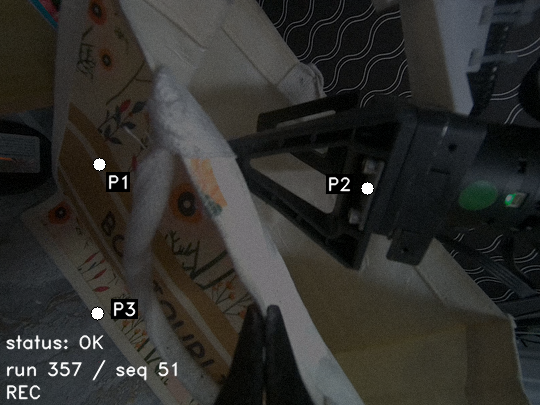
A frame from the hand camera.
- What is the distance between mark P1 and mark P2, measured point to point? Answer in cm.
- 18.9 centimetres
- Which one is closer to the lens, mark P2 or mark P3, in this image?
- mark P2
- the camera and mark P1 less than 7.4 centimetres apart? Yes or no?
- no
